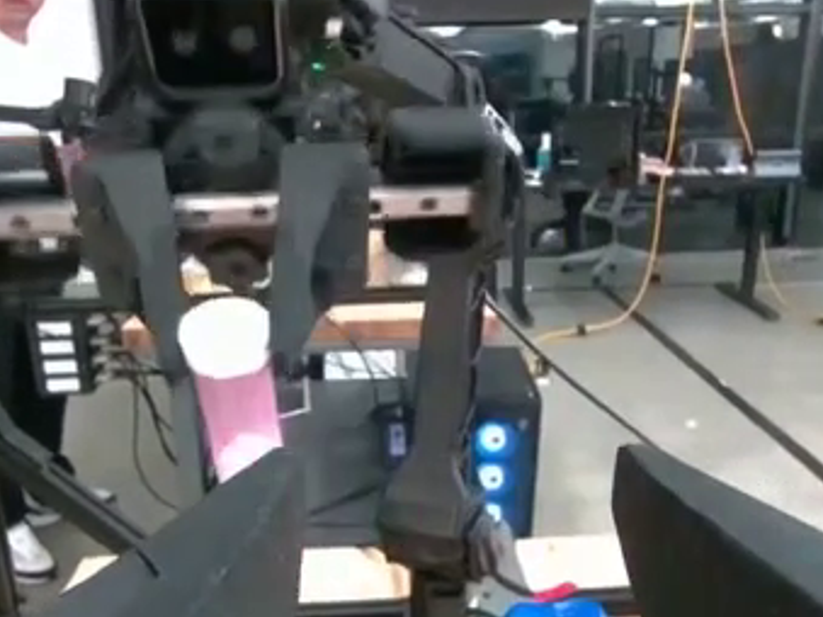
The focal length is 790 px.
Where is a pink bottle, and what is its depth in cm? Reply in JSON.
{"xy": [222, 334], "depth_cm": 22.2}
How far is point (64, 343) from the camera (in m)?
1.696
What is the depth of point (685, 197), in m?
4.450
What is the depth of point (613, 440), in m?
2.894
